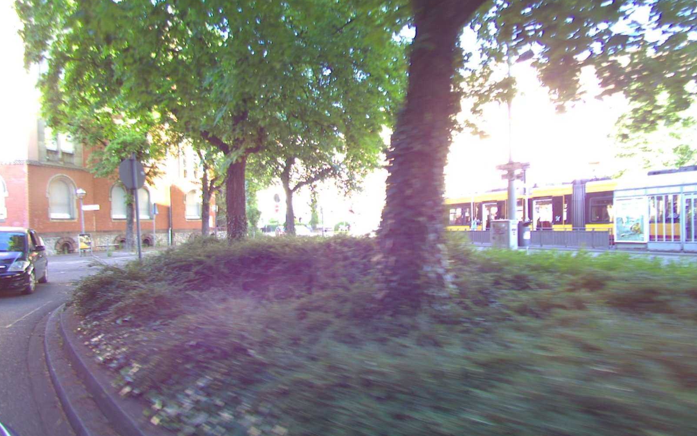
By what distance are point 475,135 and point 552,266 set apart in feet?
10.2

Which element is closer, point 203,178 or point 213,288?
point 213,288

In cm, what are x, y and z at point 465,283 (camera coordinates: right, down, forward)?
(130, 70, 479)

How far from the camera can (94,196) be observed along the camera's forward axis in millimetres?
29592

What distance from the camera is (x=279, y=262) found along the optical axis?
768cm

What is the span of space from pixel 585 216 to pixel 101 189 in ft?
98.7

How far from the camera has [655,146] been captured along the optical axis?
34.6m

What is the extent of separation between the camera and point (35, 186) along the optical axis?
25.5 meters

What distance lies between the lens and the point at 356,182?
23531mm

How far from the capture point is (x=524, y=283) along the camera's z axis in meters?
5.77

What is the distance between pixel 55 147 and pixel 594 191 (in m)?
30.9

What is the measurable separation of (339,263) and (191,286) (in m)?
2.27

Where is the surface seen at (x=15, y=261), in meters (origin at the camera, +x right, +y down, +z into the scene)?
(-7.58, 0.96, 10.13)

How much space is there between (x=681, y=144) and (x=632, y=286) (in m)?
41.3

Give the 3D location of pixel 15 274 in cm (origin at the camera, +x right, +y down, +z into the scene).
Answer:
(-749, 124, 1001)

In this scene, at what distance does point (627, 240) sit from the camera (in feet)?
59.4

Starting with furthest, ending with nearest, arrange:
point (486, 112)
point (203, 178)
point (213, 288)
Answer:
point (203, 178) → point (213, 288) → point (486, 112)

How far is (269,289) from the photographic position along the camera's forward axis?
664 centimetres

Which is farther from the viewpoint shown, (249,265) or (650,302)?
(249,265)

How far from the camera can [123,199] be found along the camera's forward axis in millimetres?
31998

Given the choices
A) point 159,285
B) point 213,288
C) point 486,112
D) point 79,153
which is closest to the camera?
point 486,112

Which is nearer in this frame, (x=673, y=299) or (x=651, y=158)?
(x=673, y=299)

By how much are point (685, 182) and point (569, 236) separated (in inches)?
210
